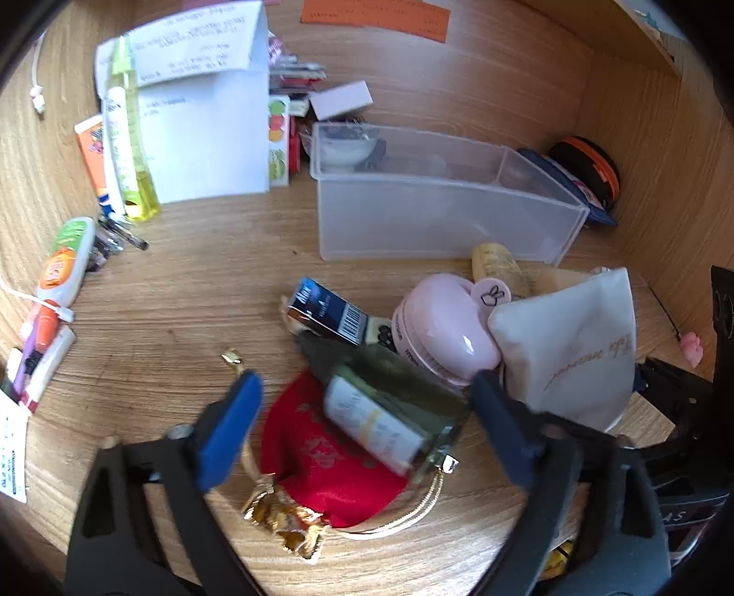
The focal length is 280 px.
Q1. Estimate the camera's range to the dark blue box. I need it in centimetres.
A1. approx. 15.8 cm

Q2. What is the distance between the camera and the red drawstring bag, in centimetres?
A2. approx. 9.4 cm

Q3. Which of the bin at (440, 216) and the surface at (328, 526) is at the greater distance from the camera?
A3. the bin at (440, 216)

